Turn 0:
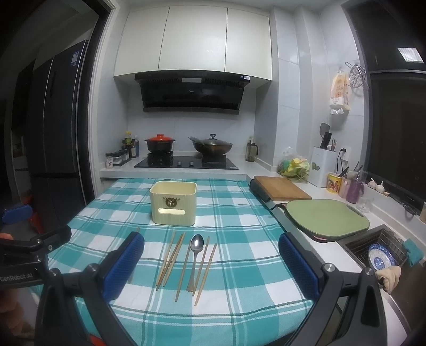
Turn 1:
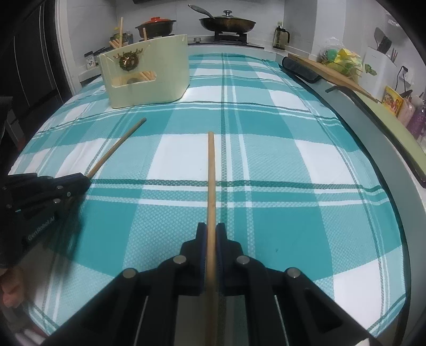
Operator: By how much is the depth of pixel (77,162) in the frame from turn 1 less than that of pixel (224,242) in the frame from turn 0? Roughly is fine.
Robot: 0.32 meters
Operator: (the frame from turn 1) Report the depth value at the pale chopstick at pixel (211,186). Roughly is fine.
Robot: 0.15 meters
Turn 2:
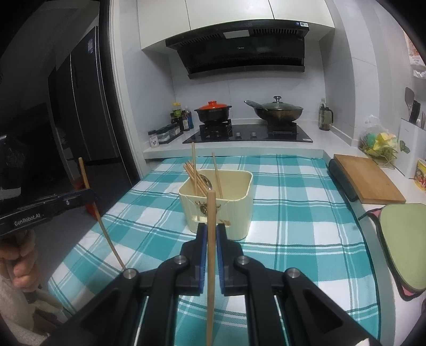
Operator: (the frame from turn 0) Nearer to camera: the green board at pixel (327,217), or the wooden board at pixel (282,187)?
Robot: The green board
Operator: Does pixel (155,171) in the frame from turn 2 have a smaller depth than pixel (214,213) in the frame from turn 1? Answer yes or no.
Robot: No
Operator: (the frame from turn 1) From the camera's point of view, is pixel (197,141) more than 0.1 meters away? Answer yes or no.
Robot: Yes
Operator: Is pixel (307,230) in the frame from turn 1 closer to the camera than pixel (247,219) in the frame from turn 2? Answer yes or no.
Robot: Yes
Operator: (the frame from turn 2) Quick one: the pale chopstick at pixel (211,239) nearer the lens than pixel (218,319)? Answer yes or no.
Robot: Yes
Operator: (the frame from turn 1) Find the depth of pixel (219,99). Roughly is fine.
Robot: 0.26 meters
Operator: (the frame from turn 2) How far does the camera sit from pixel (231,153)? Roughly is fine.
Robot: 0.80 meters
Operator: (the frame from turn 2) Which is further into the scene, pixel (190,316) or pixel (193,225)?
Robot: Pixel (193,225)
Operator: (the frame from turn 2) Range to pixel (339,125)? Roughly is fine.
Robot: 0.76 meters
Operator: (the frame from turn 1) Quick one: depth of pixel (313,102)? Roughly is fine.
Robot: 0.29 meters
